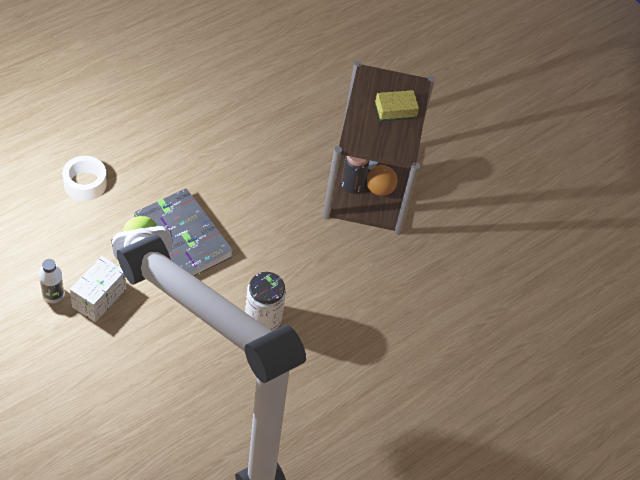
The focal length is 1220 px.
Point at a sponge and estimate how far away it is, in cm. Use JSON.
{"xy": [396, 105], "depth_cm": 286.9}
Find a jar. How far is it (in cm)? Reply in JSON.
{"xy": [266, 299], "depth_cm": 272.4}
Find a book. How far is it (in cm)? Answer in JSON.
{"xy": [189, 232], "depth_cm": 293.6}
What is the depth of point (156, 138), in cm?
313.0
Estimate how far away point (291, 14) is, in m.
3.432
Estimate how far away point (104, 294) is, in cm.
276.4
